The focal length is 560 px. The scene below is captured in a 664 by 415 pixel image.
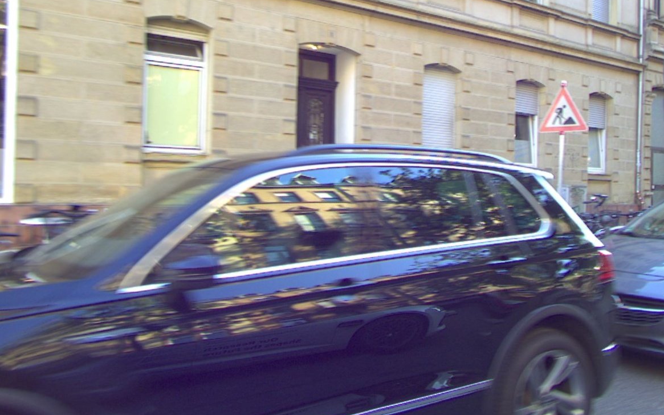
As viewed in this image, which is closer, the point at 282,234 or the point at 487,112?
the point at 282,234

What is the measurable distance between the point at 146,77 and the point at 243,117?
1.68m

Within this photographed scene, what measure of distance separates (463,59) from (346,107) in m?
3.04

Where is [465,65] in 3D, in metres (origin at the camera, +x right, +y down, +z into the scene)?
(2.94, -3.02, 12.26)

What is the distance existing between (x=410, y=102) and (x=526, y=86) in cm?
401

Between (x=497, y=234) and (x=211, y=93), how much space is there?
7021 mm

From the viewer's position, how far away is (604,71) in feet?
49.7

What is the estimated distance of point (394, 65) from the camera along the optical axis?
440 inches

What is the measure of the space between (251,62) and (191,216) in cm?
771

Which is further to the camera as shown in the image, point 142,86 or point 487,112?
point 487,112

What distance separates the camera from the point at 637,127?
624 inches

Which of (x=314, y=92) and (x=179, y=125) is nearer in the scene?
(x=179, y=125)

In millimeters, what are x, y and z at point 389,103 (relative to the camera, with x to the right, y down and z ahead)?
(1144, -2015, 11190)

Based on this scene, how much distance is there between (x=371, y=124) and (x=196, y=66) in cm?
356

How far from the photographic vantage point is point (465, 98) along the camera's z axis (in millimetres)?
12354

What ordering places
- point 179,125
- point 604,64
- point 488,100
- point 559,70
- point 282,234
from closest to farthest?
1. point 282,234
2. point 179,125
3. point 488,100
4. point 559,70
5. point 604,64

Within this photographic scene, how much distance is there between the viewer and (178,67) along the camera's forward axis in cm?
912

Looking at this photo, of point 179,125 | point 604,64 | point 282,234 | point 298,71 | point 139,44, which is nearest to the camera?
point 282,234

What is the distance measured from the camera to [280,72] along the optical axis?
984cm

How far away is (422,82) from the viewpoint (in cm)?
1194

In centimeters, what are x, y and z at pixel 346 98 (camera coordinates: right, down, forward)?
(28, -210, 1114)

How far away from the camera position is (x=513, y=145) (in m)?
13.8

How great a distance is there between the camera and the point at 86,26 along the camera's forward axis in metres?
8.06
